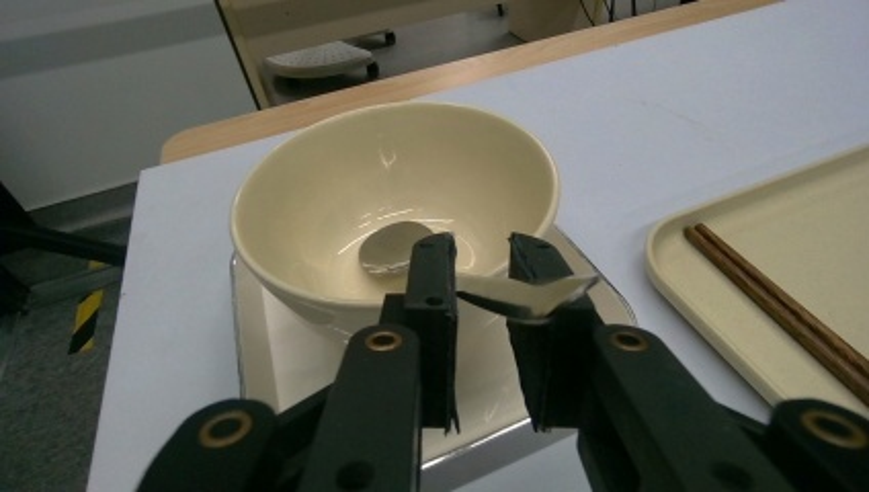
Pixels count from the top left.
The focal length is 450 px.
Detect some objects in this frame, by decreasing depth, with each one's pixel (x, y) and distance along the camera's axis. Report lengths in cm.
- beige plastic tray: [808, 228], 21.9 cm
- cream bowl: [300, 222], 19.9 cm
- beige plastic tray: [283, 359], 19.0 cm
- brown wooden chopstick: [818, 339], 17.3 cm

